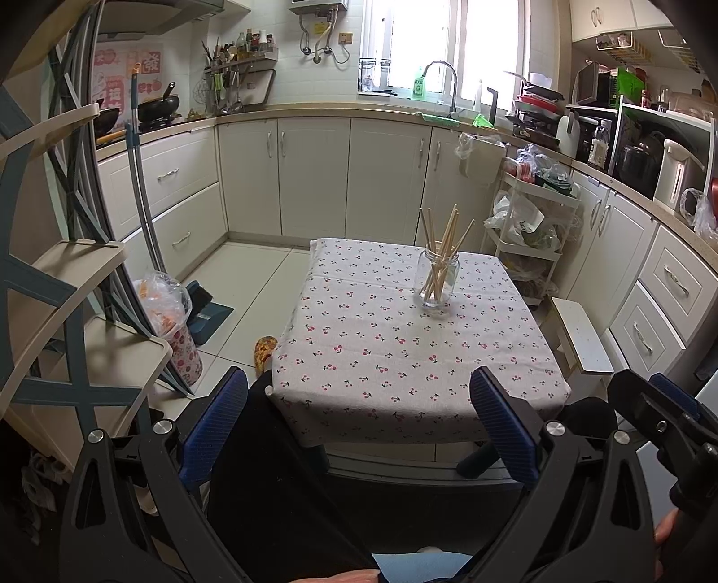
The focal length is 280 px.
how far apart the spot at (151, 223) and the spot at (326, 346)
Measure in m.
They're about 0.722 m apart.

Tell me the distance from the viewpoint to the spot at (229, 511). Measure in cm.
Around 22.8 cm.

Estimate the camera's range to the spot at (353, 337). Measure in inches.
About 18.7 in from the camera.

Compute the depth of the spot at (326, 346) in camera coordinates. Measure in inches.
It's about 17.8 in away.

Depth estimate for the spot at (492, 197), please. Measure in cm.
Its depth is about 116.0 cm.

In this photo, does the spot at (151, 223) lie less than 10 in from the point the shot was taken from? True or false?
false

